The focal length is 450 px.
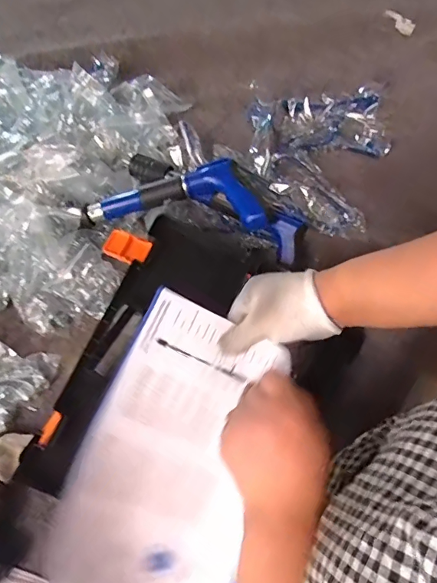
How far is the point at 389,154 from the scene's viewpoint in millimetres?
714

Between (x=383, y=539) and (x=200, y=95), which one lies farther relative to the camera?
(x=200, y=95)

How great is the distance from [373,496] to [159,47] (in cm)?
82.7

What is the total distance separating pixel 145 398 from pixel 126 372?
30mm

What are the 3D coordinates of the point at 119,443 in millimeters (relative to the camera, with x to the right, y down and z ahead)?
(-89, 137, 405)

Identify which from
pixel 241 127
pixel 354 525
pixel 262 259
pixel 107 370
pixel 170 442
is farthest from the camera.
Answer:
pixel 241 127

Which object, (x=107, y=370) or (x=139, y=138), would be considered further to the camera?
(x=139, y=138)

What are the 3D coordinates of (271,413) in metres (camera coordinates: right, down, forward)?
(0.039, 0.092, 0.335)

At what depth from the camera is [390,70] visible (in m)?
0.85

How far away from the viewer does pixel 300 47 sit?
0.83 metres

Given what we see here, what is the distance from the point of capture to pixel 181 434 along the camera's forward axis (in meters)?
0.42

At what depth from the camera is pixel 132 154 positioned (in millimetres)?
689

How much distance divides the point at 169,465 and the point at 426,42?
859mm

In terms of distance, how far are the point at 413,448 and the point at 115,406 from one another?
254 mm

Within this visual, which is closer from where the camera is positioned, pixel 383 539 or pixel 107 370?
pixel 383 539

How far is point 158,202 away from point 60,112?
244 mm

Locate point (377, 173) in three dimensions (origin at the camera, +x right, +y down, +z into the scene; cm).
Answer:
(25.5, -18.8, 71.5)

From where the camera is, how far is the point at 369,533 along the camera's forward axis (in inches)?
9.09

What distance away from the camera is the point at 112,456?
40.3cm

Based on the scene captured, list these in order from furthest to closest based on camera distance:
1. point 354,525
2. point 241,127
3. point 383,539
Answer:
point 241,127
point 354,525
point 383,539

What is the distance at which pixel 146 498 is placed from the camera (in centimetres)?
41.0

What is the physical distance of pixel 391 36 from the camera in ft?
2.74

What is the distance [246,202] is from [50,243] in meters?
0.27
